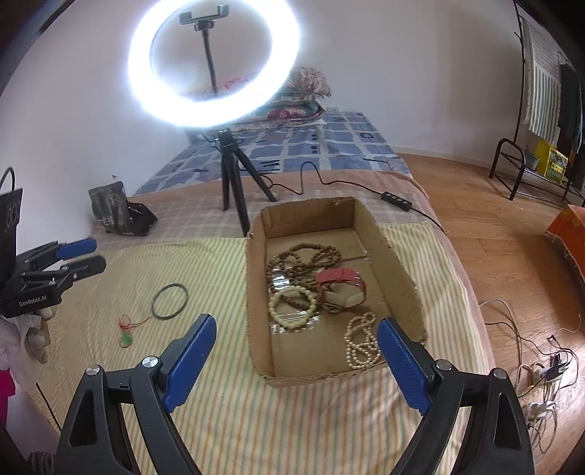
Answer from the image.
- deeper of the striped bedspread at (293, 420) and the cardboard box at (402, 270): The cardboard box
- the spot at pixel (415, 243) depth value: 13.4 inches
- the spot at pixel (457, 288) observed depth: 10.6 inches
- estimated depth of the spot at pixel (414, 399): 2.4 inches
- shallower of the spot at pixel (215, 371) and the spot at pixel (404, 95): The spot at pixel (215, 371)
